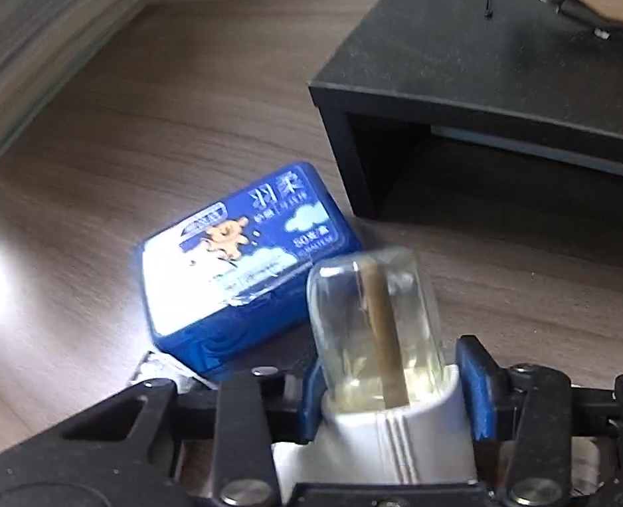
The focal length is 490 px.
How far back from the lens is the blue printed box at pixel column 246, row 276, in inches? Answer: about 7.4in
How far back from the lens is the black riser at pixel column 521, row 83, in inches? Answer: about 5.8in
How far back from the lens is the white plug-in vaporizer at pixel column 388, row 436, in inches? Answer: about 4.0in
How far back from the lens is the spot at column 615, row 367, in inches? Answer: about 6.2in
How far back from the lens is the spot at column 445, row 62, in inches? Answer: about 6.4in
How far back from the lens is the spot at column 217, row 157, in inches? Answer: about 11.3in
